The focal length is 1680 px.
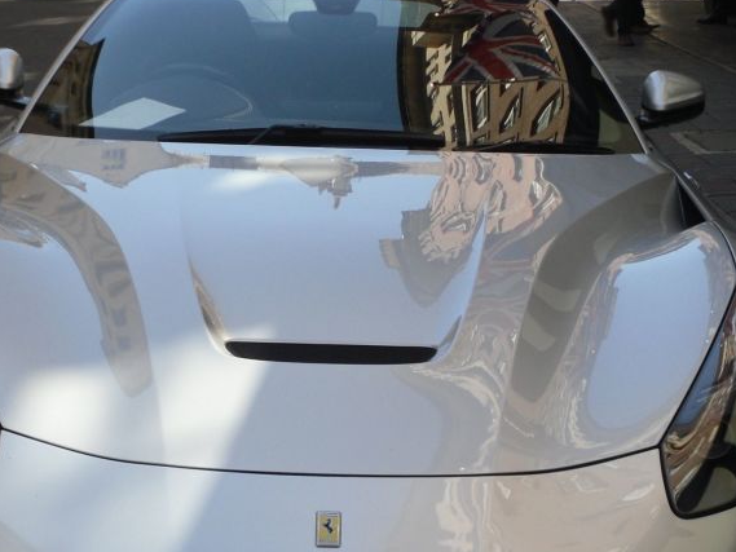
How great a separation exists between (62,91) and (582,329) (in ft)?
6.29

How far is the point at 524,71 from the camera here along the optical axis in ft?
14.6

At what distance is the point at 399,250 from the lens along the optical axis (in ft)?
11.1

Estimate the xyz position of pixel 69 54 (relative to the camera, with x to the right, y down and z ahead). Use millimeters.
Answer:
(-822, -607, 4624)

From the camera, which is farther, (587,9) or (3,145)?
(587,9)

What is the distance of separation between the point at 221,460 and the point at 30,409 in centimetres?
36

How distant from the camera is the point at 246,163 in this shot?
12.9ft

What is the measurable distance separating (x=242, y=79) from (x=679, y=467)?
78.1 inches

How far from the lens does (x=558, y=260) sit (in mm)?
3359

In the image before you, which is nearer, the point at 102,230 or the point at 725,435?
the point at 725,435

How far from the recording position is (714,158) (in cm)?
949

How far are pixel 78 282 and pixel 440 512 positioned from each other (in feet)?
3.20

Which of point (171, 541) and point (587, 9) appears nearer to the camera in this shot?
point (171, 541)

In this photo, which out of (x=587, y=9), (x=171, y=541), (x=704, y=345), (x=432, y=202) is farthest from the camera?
(x=587, y=9)

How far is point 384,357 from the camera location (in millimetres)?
2937

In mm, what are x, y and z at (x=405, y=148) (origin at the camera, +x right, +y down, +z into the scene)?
(90, -309, 4088)

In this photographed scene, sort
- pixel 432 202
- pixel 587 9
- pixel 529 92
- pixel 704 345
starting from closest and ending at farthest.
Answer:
pixel 704 345
pixel 432 202
pixel 529 92
pixel 587 9

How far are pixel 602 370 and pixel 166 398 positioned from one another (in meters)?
0.76

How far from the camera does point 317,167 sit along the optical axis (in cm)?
390

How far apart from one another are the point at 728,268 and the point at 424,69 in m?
1.29

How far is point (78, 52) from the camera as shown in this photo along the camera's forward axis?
4.60 metres

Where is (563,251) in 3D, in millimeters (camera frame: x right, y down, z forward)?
(393, -49, 3410)

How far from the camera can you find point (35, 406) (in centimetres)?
281
